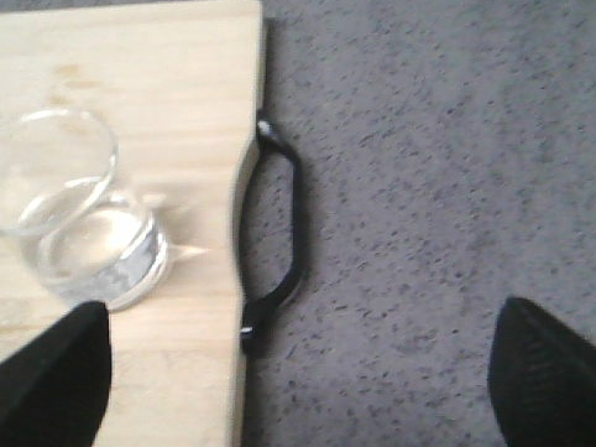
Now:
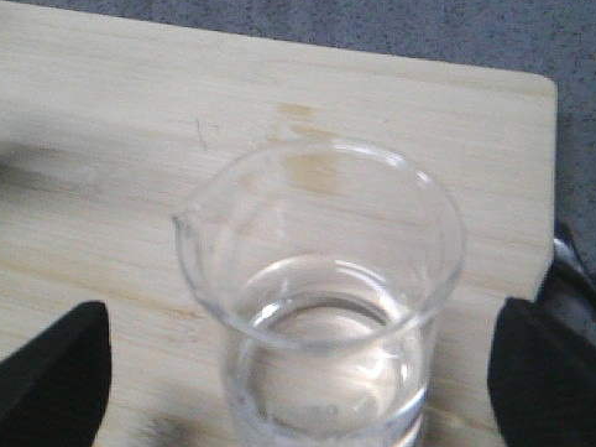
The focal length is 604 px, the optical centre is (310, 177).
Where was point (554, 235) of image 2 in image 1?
[257, 119]
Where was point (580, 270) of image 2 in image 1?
[275, 138]
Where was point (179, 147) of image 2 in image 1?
out of view
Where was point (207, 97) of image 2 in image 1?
out of view
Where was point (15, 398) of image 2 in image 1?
on the gripper
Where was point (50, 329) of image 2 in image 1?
on the gripper
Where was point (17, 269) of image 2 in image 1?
out of view
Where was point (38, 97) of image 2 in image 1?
out of view
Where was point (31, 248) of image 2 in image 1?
out of view
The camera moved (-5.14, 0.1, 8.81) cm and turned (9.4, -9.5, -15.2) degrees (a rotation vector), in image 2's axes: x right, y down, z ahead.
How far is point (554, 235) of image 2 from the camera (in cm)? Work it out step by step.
In image 1: (257, 119)
Lens distortion: small
Without the rotation = (257, 119) rotated by (-9.4, 9.5, 15.2) degrees = (360, 219)
Parallax in x = 360 − 554 = -194 px
Pixels from centre = 360 − 310 = 50 px
Depth = (focal length × move right − pixels from centre × move ahead) / parallax = (604 × (-5.14) − 50 × 8.81) / (-194) = (-3104.56 − 440.5) / (-194) = -3545.06 / (-194) = 18.3 cm
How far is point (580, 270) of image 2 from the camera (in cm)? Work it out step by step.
In image 1: (275, 138)
Lens distortion: small
Without the rotation = (275, 138) rotated by (-9.4, 9.5, 15.2) degrees = (373, 242)
Parallax in x = 373 − 580 = -207 px
Pixels from centre = 373 − 310 = 63 px
Depth = (focal length × move right − pixels from centre × move ahead) / parallax = (604 × (-5.14) − 63 × 8.81) / (-207) = (-3104.56 − 555.03) / (-207) = -3659.59 / (-207) = 17.7 cm
